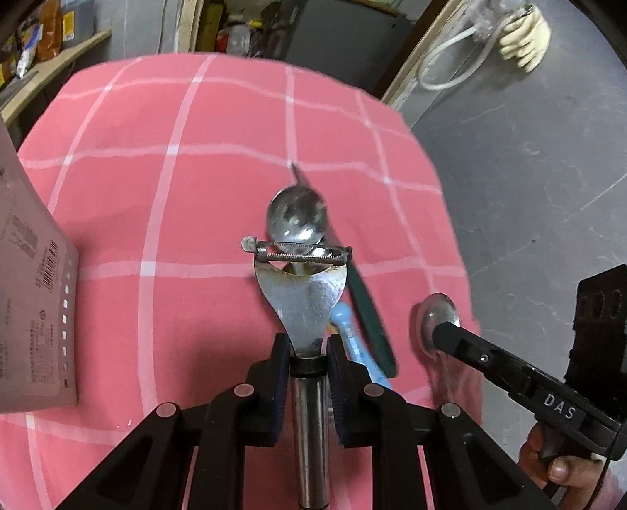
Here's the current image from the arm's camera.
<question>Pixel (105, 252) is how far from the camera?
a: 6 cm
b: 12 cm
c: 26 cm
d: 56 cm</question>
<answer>b: 12 cm</answer>
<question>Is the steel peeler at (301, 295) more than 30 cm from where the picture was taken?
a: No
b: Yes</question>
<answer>a: No</answer>
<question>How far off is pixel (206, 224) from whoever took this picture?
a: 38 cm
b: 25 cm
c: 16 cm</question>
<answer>c: 16 cm</answer>
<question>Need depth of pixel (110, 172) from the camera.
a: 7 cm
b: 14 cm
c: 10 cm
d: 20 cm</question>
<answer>b: 14 cm</answer>
